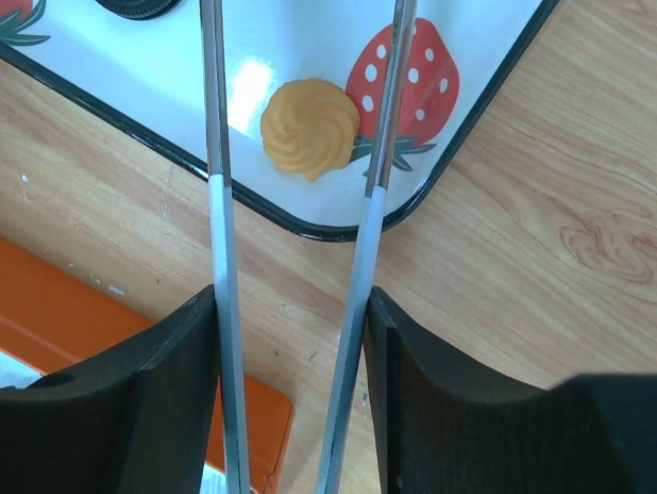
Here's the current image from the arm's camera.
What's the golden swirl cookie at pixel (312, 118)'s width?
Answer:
39 mm.
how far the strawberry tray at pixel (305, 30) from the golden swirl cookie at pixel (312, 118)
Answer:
36 mm.
